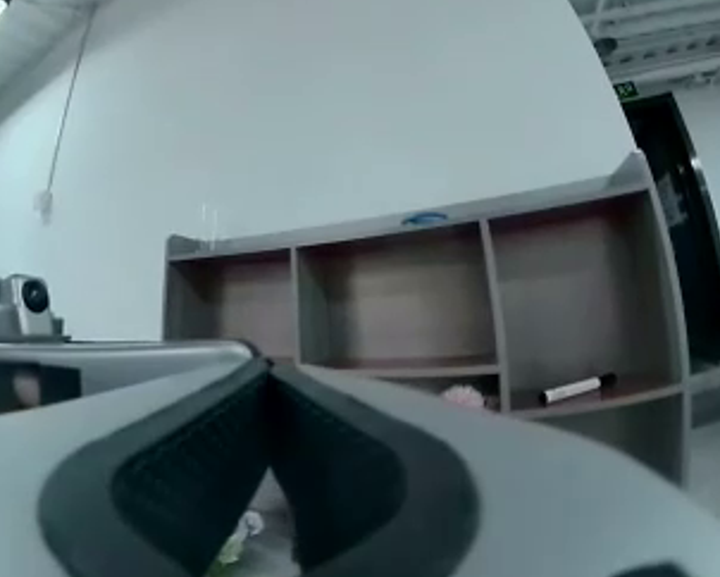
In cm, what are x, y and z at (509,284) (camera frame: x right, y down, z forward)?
(25.7, 0.1, 63.1)

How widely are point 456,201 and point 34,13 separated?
2.510 m

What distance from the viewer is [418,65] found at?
27.84 inches

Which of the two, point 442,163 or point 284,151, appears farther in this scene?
point 284,151

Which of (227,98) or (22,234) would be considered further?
(22,234)

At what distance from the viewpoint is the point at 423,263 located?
2.227 feet

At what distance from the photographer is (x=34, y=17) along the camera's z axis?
1.164 meters

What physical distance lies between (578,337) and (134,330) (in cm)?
103.8

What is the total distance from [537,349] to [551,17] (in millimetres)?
675

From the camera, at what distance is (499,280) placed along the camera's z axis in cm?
63.5

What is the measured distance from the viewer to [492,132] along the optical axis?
660 millimetres

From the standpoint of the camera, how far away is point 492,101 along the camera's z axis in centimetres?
65.9

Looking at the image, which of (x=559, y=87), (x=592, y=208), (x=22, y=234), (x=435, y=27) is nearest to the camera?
(x=592, y=208)

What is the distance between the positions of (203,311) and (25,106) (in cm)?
207.8

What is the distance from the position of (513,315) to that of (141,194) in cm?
103.2

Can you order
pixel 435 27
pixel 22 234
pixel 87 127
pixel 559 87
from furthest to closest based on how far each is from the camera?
pixel 22 234, pixel 87 127, pixel 435 27, pixel 559 87

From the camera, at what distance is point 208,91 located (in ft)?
2.925

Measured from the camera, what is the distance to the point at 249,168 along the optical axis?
82.7 cm

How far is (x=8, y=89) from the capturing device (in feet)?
5.188

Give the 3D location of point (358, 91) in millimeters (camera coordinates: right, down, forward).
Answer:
(11, -445, 747)

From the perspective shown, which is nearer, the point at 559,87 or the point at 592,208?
the point at 592,208

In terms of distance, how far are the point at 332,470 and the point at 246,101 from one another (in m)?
0.972

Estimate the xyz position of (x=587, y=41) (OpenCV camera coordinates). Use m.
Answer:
(0.505, -0.471, 0.599)
